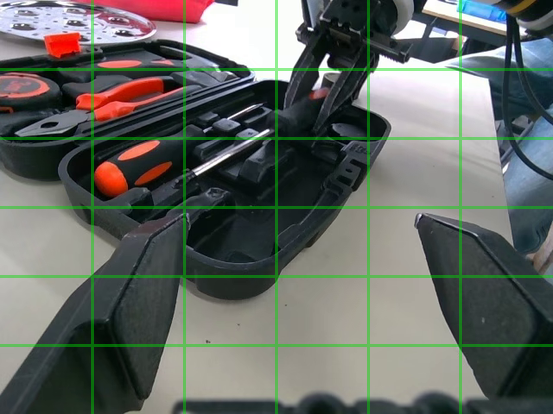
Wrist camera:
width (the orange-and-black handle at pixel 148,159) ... 2 cm
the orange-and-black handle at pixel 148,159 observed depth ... 20 cm
